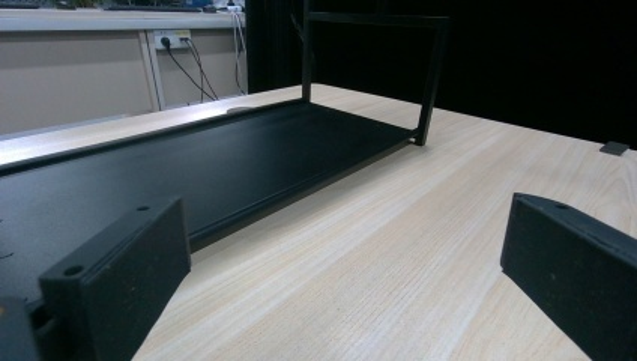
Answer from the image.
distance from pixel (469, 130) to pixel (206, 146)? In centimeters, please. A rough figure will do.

Roughly 36 cm in a straight line.

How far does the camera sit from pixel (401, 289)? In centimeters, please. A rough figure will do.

Close to 19 cm.

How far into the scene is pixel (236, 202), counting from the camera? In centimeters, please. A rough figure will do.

Around 25 cm.

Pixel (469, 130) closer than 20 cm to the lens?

nope

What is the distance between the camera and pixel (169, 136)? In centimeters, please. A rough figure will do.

Approximately 36 cm.

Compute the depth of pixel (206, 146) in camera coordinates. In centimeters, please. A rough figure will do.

Roughly 34 cm from the viewpoint.

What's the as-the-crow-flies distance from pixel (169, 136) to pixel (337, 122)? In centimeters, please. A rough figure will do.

About 20 cm, straight-line.

